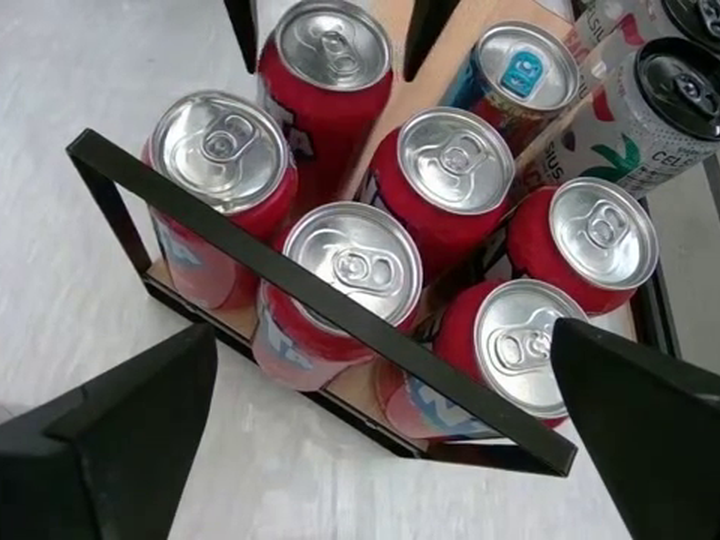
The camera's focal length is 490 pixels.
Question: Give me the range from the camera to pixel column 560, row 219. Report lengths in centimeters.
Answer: 22.4 centimeters

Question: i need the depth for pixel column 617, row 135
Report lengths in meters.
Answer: 0.221 meters

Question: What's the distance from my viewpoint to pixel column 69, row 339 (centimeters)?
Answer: 29.7 centimeters

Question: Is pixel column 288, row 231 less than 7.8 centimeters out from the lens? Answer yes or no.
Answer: no

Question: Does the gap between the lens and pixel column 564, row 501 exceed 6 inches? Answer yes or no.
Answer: yes

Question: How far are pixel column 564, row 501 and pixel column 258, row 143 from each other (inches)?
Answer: 12.3 inches

